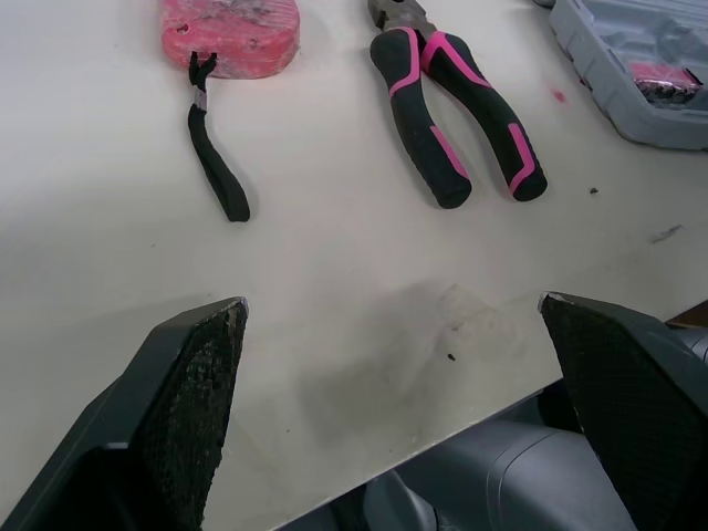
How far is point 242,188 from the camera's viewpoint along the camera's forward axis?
0.467 feet

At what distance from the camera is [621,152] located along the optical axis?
0.203 m

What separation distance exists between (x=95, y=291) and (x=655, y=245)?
0.208m

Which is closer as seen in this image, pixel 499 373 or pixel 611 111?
pixel 499 373

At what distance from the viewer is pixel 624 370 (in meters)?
0.073

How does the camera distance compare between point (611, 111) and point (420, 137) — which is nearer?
point (420, 137)

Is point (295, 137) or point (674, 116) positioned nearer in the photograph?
point (295, 137)

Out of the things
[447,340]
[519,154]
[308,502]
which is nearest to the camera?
[308,502]

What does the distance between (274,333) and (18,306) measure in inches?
2.51

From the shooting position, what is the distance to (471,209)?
0.165 meters

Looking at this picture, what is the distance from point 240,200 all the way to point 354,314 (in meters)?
0.050

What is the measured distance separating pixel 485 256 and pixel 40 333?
13.4cm

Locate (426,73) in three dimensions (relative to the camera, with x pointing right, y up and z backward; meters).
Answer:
(0.032, 0.090, -0.202)

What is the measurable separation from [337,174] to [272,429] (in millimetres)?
88

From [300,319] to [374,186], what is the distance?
0.192 ft

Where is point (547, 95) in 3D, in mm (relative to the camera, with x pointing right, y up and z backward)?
(92, 83, -211)

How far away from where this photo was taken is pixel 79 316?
0.361 feet

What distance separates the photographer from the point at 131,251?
0.123 meters

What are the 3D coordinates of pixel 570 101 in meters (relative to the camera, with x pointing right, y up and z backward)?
(0.105, 0.081, -0.212)

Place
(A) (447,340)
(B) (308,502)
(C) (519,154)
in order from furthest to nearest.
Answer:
(C) (519,154) → (A) (447,340) → (B) (308,502)

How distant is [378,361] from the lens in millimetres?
127

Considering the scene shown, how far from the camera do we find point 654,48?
0.838ft

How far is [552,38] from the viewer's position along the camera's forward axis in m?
0.246
